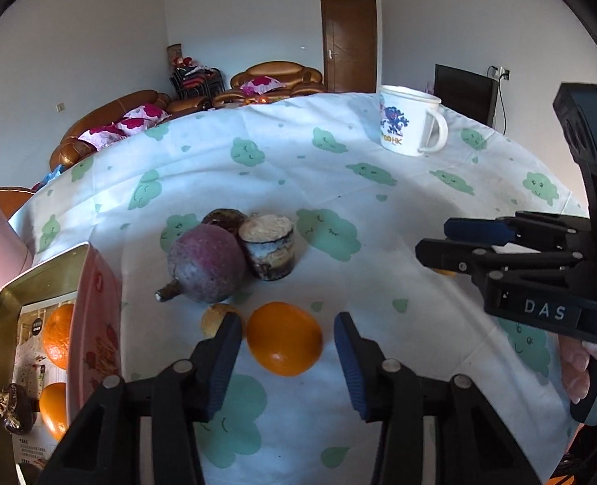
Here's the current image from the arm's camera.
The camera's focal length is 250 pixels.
further back: the surface at [415, 184] or the surface at [154, 67]: the surface at [154, 67]
the surface at [260, 422] vs the surface at [450, 215] nearer camera: the surface at [260, 422]
the surface at [218, 173] camera distance: 28.3 cm
the surface at [154, 67] to the surface at [260, 422] dist: 435.3 cm
the surface at [215, 431] vs the surface at [437, 335] nearer camera: the surface at [215, 431]
range the surface at [218, 173] to the surface at [415, 184]: 23.2 cm
estimated 3D distance, the surface at [450, 215] to the surface at [215, 431]: 26.3 cm
